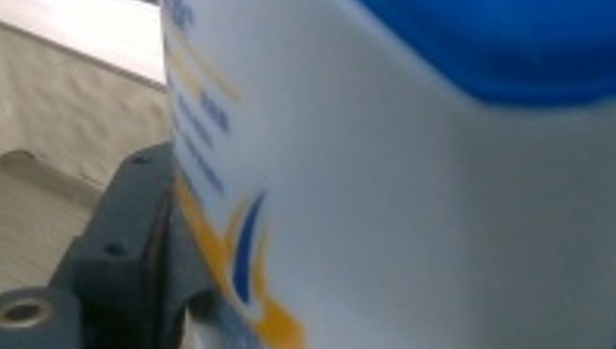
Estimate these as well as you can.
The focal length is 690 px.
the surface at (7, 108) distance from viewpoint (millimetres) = 312
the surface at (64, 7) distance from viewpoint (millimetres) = 441
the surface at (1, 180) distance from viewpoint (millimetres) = 318
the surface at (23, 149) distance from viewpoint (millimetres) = 330
